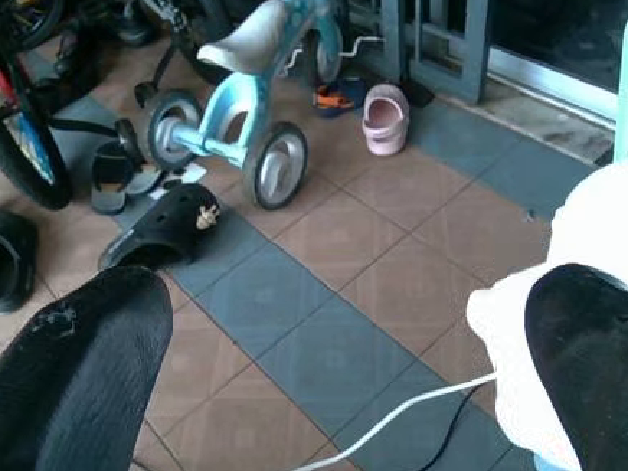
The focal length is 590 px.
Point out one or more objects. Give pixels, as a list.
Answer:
- white cable (326, 463)

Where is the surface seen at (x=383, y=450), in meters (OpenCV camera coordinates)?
(0.100, 0.309, 0.819)

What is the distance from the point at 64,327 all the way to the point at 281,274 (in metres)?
0.971

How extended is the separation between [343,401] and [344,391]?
1.6cm

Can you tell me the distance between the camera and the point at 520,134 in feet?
3.789

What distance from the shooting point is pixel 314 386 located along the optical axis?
2.945 ft

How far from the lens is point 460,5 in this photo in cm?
115.6

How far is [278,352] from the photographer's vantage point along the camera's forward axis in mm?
945

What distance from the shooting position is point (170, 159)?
1203 mm

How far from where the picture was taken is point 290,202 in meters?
1.137

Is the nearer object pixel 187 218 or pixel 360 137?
pixel 187 218

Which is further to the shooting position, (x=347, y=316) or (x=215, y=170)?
(x=215, y=170)

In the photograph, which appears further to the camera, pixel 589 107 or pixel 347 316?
pixel 589 107

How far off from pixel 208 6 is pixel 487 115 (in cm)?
61.0

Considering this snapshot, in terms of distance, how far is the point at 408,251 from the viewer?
102.5cm

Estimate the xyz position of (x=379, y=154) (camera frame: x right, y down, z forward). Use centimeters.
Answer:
(13.1, -16.1, 117.9)

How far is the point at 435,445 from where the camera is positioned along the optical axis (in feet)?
2.652

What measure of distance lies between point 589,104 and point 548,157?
150mm
